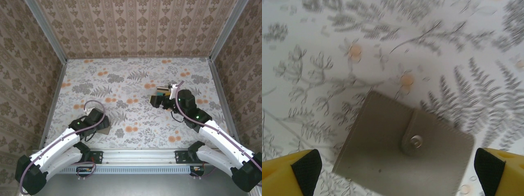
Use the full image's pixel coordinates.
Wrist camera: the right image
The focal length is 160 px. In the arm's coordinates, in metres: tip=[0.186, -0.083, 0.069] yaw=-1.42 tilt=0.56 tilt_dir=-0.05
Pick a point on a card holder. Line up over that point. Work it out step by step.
Card holder: at (401, 151)
Going straight down, the gripper lands at: (391, 144)
Error right in the image: about 0.008 m
Error up in the image: about -0.005 m
Image right, in the arm's axes = (cos(yaw), sin(yaw)) = (cos(-1.42), sin(-1.42)) = (0.150, -0.989)
Image up, in the arm's axes = (-sin(yaw), cos(yaw)) = (0.989, 0.150)
Move = error right * image right + error up * image up = 0.008 * (0.150, -0.989) + (-0.005) * (0.989, 0.150) = (-0.004, -0.009) m
Target = tip + move = (0.186, -0.083) + (-0.004, -0.009) = (0.182, -0.092) m
Length of the move = sqrt((-0.004)^2 + (-0.009)^2) = 0.010 m
Already lined up (within 0.02 m)? 0.010 < 0.02, so yes
